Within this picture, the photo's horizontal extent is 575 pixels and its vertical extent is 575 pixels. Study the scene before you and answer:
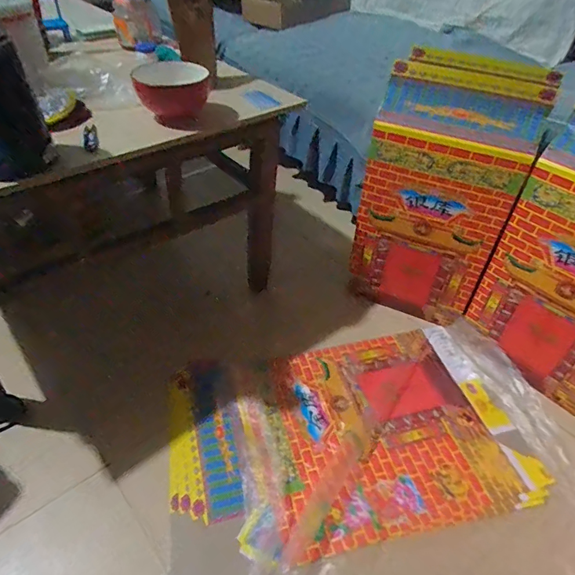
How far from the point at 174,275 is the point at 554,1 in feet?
4.891

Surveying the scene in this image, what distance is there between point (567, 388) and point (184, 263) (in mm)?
930

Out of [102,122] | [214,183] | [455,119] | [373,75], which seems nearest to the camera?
[102,122]

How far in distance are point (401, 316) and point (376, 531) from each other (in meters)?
0.559

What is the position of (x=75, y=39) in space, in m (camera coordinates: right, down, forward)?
(-0.602, -0.703, 1.222)

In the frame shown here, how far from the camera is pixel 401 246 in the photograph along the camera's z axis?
3.479ft

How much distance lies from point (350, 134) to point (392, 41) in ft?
1.063

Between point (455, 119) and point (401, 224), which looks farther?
point (401, 224)

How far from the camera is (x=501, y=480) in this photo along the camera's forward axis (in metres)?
0.856

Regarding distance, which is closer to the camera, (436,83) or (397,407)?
(436,83)

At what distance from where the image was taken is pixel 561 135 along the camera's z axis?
77.9 centimetres

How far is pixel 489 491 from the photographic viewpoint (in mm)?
843

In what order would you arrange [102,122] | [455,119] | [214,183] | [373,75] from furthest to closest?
[373,75] → [214,183] → [455,119] → [102,122]

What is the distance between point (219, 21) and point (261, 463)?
5.111 feet

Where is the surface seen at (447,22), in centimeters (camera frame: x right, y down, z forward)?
(55.9, -92.2, 150.3)

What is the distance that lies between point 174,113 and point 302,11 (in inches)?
47.39

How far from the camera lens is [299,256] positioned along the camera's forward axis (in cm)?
121.7

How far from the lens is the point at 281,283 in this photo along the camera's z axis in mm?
1231

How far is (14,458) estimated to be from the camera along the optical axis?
86.9 centimetres

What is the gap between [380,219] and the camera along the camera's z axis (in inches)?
40.77

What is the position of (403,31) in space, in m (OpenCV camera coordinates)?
(0.377, -0.832, 1.399)

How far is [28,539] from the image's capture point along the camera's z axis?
2.499ft
